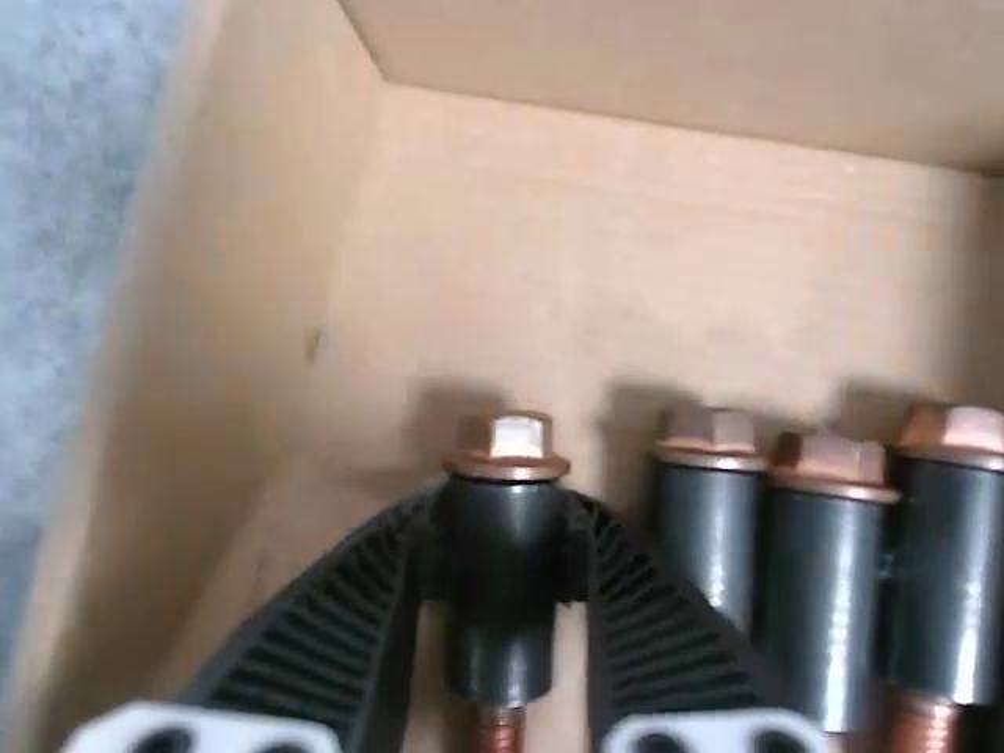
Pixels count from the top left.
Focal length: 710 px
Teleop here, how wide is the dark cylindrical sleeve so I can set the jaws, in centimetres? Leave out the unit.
1.7

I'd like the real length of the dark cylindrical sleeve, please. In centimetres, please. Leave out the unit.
3.2

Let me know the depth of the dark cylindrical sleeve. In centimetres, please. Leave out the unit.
10.3

